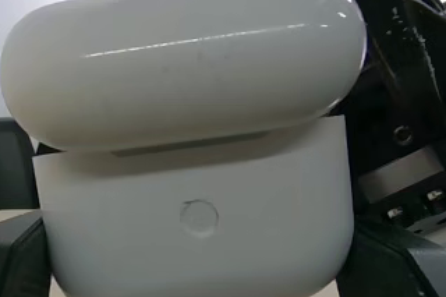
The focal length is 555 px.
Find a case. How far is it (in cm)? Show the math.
Position in the image: (191, 193)
Endpoints: (49, 245), (351, 206)
Apparent size = sqrt((351 - 49)^2 + (245 - 206)^2) = 305 px
Physical size: about 4.9 cm
Depth = focal length * physical size / apparent size = 555 * 4.9 / 305 = 8.9 cm
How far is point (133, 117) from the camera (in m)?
0.076
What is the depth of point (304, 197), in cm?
8.4
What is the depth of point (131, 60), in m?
0.073
